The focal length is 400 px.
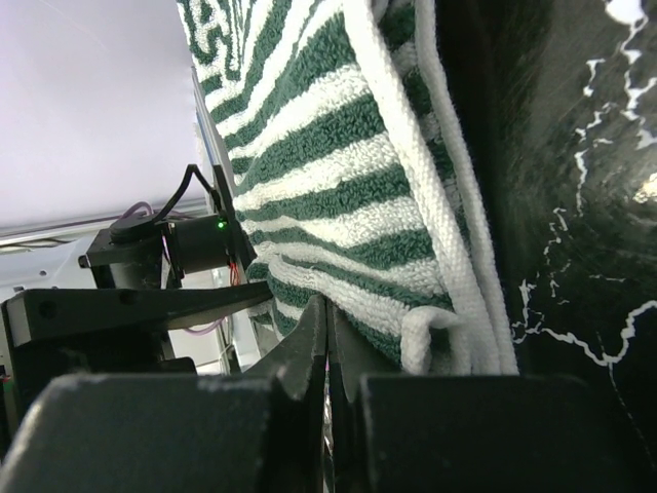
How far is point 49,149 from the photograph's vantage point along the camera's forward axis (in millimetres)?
628

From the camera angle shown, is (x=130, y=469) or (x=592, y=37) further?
(x=592, y=37)

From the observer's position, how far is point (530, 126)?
74mm

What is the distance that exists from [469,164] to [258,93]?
0.401 ft

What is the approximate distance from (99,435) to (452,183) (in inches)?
3.10

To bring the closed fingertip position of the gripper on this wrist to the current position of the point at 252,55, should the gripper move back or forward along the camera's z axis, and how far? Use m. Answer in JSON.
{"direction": "forward", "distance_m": 0.022}

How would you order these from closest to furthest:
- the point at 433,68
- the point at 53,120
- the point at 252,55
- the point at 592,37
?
the point at 592,37 → the point at 433,68 → the point at 252,55 → the point at 53,120

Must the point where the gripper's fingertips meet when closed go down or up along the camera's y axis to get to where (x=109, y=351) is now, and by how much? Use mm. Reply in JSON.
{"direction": "down", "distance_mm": 31}

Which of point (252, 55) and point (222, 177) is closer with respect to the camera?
point (252, 55)

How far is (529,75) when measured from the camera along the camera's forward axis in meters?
0.072

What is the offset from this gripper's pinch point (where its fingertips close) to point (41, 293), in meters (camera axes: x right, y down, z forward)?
(-0.119, -0.002, 0.016)

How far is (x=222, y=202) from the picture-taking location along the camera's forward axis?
1.520 ft

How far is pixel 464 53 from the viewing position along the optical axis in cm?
8.6

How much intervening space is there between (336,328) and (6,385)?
0.142 meters

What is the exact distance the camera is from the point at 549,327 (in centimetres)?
7.9

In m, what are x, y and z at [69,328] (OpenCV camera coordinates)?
(-0.112, 0.033, 0.169)

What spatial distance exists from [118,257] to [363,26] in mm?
380

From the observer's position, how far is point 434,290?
0.093 m

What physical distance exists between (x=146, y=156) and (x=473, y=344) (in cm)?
73.2

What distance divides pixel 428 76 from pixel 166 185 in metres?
0.764

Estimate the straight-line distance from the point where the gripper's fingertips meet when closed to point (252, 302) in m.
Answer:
0.085

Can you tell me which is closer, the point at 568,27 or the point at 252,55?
the point at 568,27

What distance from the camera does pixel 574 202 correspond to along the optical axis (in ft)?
0.226

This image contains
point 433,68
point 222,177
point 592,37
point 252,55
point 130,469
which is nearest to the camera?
point 130,469

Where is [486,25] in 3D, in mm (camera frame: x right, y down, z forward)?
(30, -45, 79)

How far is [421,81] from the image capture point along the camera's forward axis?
0.287 feet

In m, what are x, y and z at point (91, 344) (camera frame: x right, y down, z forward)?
(-0.115, 0.045, 0.189)
